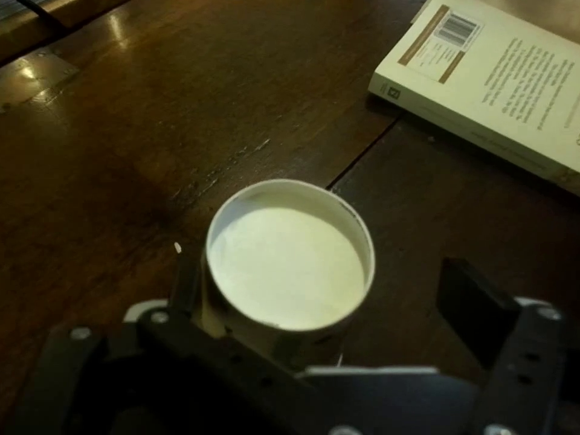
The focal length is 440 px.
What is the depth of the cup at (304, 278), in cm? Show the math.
Physical size ≈ 5.6 cm
Opposite edges: (206, 237), (362, 303)
Apparent size = √((362 - 206)² + (303 - 237)²) = 169 px
Depth = focal length · physical size / apparent size = 440 · 5.6 / 169 = 14.6 cm
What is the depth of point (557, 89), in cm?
33.9
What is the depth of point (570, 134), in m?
0.317
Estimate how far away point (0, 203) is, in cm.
31.1
